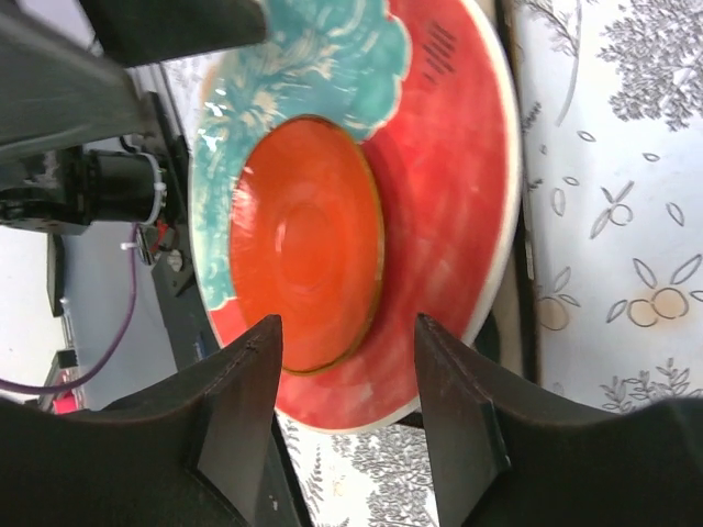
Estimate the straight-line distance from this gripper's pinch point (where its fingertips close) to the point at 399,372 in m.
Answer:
0.036

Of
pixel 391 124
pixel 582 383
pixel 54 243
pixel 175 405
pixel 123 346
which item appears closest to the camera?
pixel 175 405

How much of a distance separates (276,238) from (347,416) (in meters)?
0.097

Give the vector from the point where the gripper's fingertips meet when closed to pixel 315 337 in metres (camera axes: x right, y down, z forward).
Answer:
(-0.015, 0.013, 0.052)

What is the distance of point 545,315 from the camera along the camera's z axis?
16.0cm

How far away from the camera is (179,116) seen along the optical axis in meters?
0.383

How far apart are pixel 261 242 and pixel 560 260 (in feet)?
0.482

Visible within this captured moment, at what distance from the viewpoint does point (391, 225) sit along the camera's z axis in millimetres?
183

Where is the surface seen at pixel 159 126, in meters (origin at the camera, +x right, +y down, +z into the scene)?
(-0.180, -0.133, 0.402)

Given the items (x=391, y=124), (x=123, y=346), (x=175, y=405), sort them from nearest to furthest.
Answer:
(x=175, y=405) → (x=391, y=124) → (x=123, y=346)

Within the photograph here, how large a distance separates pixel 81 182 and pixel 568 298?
353 millimetres

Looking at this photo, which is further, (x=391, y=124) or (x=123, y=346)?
(x=123, y=346)

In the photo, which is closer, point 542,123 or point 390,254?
point 542,123

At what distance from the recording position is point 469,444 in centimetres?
7.7

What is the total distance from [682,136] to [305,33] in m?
0.165

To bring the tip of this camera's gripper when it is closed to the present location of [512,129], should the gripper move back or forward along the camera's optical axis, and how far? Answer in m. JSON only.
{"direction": "back", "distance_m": 0.021}

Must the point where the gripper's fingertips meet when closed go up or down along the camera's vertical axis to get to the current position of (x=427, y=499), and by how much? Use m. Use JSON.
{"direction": "down", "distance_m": 0.090}

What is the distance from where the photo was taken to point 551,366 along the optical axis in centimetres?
16.0

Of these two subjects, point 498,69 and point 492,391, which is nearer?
point 492,391

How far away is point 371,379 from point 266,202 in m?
0.108

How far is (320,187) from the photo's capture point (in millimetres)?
199

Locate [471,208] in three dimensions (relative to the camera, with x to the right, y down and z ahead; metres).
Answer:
(0.041, -0.021, 0.147)

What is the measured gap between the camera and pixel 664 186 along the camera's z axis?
0.436 ft

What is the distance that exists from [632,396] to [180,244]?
34.6 centimetres

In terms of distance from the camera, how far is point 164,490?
60 mm

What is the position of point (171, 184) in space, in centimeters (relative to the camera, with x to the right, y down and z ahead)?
(-16.0, -7.4, 38.1)

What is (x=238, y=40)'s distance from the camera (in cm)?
16.8
